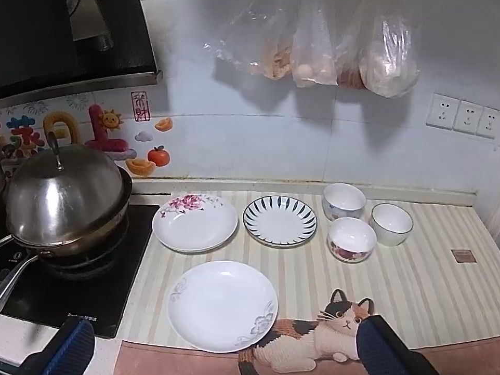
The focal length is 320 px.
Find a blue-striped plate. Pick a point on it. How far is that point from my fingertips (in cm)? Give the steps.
Where the fingertips would meet: pixel (223, 310), depth ≈ 13.1 cm
Blue-striped plate: pixel (280, 221), depth ≈ 77.7 cm
Ahead = object depth - fingertip depth = 77.7 - 13.1 = 64.6 cm
Right of the fingertips ≈ 13.8 cm
Down from the fingertips ≈ -4.9 cm
Total distance = √(ahead² + right² + down²) = √(64.6² + 13.8² + (-4.9)²) = 66.2 cm
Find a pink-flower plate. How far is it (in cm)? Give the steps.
Pixel: (195, 223)
Edge pixels: (152, 226), (239, 221)
Apparent size = √((239 - 152)² + (226 - 221)²) = 87 px
Physical size ≈ 21.0 cm
Depth = focal length × physical size / apparent size = 320 × 21.0 / 87 = 77.2 cm
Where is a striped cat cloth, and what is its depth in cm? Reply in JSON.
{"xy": [420, 288], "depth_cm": 60.2}
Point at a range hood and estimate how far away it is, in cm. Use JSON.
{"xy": [4, 2], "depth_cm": 33.9}
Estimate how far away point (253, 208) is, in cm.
80.5
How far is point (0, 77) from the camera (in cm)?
45.6
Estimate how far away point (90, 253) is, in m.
0.620
